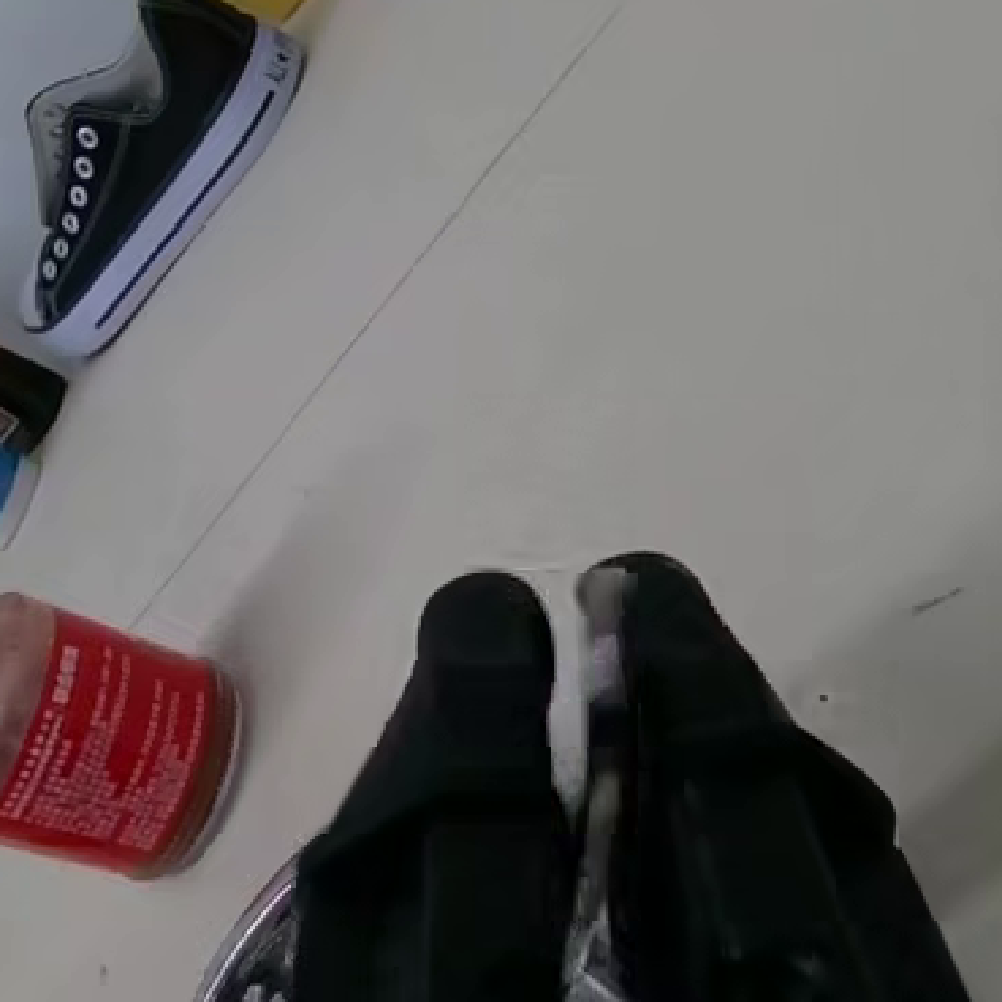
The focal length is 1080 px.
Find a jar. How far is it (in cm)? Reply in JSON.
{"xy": [25, 726], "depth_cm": 24.0}
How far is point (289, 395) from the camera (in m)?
0.352
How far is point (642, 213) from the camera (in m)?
0.234
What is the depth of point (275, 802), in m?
0.255
